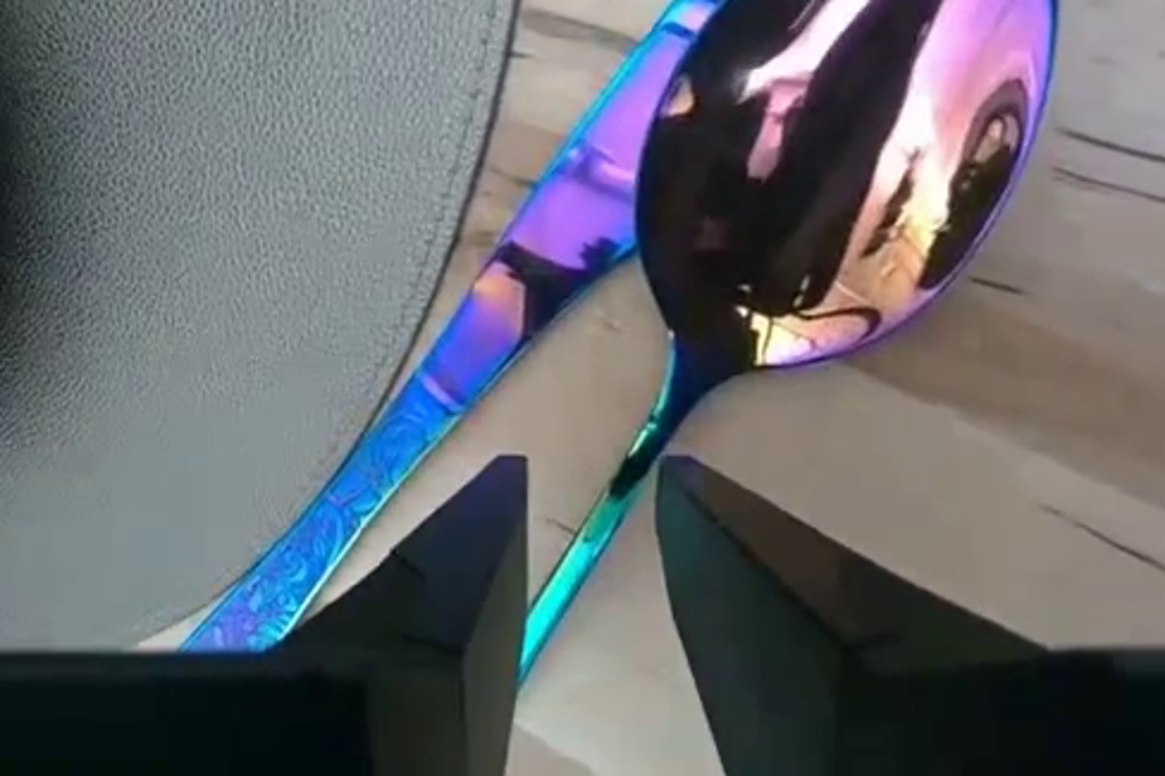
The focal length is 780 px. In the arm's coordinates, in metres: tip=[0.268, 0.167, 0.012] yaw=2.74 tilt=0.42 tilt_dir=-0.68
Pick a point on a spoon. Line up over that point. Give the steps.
Spoon: at (836, 144)
Where the gripper would land: (628, 439)
Error right in the image ~ 0.028 m
Error up in the image ~ 0.047 m
Image right, in the arm's axes = (cos(yaw), sin(yaw)) = (cos(2.74), sin(2.74)) = (-0.920, 0.391)
Image up, in the arm's axes = (-sin(yaw), cos(yaw)) = (-0.391, -0.920)
Move = error right * image right + error up * image up = 0.028 * (-0.920, 0.391) + 0.047 * (-0.391, -0.920) = (-0.044, -0.032) m
Target = tip + move = (0.268, 0.167) + (-0.044, -0.032) = (0.224, 0.135) m
Length of the move = sqrt((-0.044)**2 + (-0.032)**2) = 0.054 m
Lined up before moving (within 0.02 m)? 0.054 >= 0.02, so no
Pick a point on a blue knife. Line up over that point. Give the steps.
Blue knife: at (461, 399)
Where the gripper would land: (628, 439)
Error right in the image ~ -0.029 m
Error up in the image ~ 0.004 m
Image right, in the arm's axes = (cos(yaw), sin(yaw)) = (cos(2.74), sin(2.74)) = (-0.920, 0.391)
Image up, in the arm's axes = (-sin(yaw), cos(yaw)) = (-0.391, -0.920)
Move = error right * image right + error up * image up = -0.029 * (-0.920, 0.391) + 0.004 * (-0.391, -0.920) = (0.025, -0.015) m
Target = tip + move = (0.268, 0.167) + (0.025, -0.015) = (0.293, 0.152) m
Length of the move = sqrt(0.025**2 + (-0.015)**2) = 0.029 m
Lined up before moving (within 0.02 m)? 0.029 >= 0.02, so no
